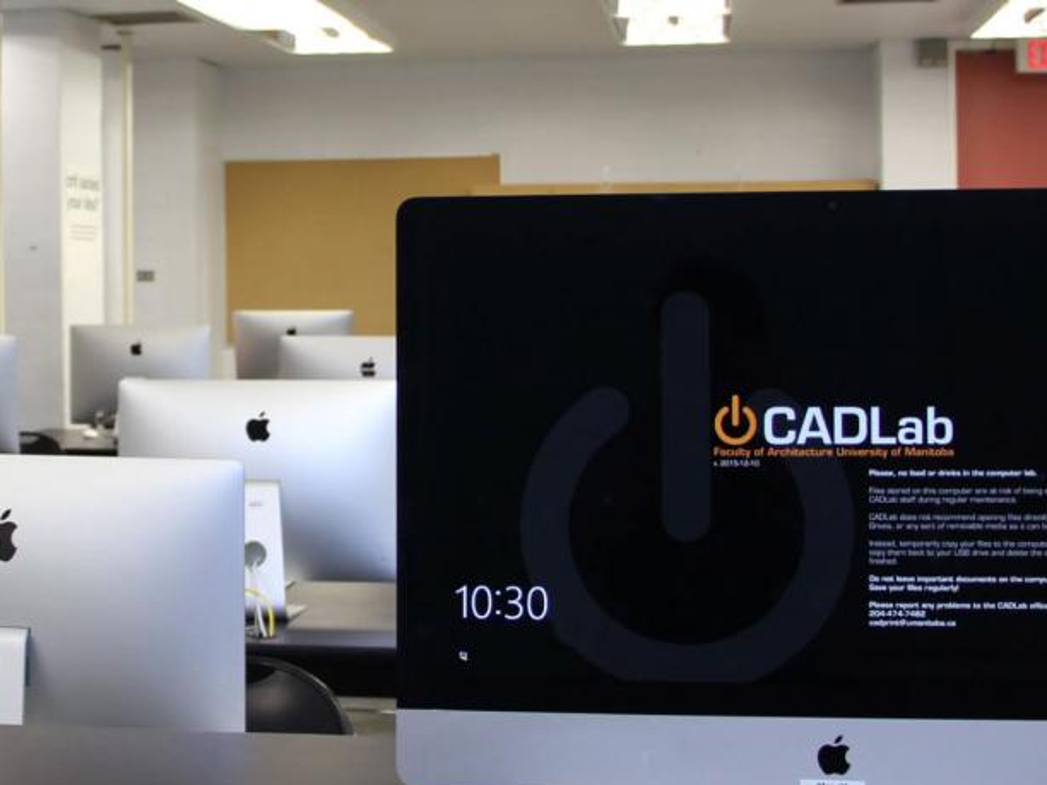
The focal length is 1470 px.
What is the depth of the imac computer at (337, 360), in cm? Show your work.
Edge pixels: (278, 357), (396, 357)
True size ≈ 29.7 cm
Apparent size = 396 - 278 = 118 px
Distance = focal length * true size / apparent size = 1470 * 29.7 / 118 = 370.0 cm
